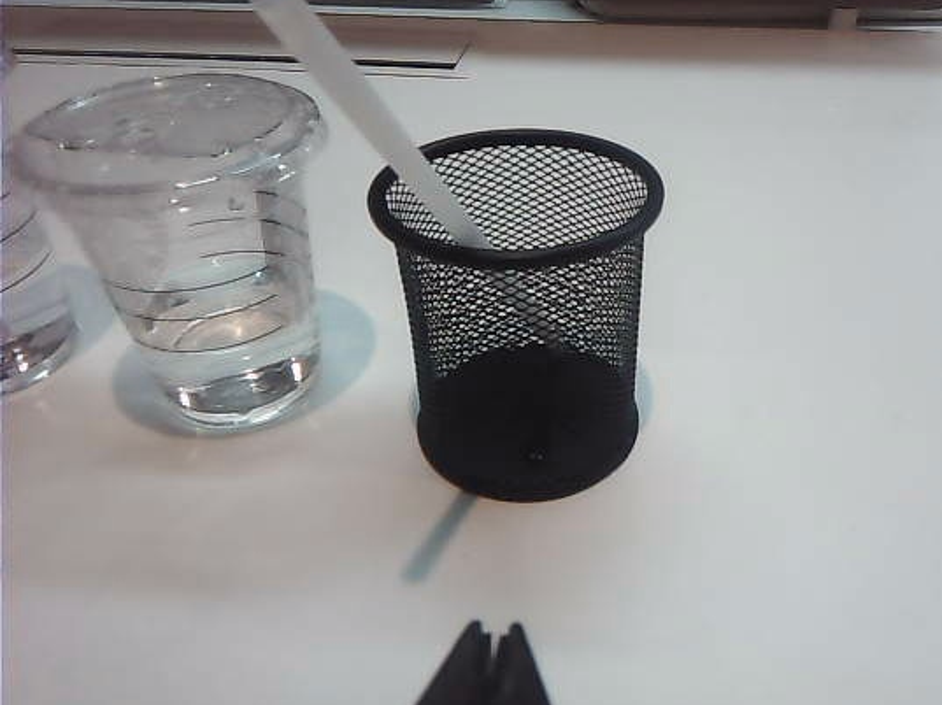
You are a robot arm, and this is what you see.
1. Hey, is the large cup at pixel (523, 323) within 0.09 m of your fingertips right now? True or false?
false
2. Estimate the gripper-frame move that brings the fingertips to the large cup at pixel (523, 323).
left 0.008 m, down 0.034 m, forward 0.140 m
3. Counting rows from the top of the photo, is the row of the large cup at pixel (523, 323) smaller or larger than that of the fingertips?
smaller
